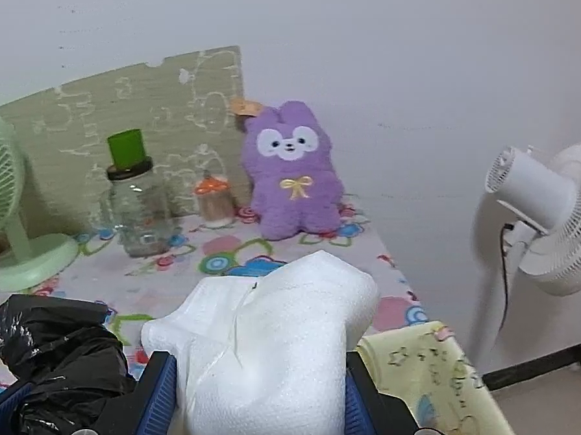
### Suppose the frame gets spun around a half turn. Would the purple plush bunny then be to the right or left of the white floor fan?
right

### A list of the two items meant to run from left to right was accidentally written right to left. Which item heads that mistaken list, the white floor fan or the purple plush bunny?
the white floor fan

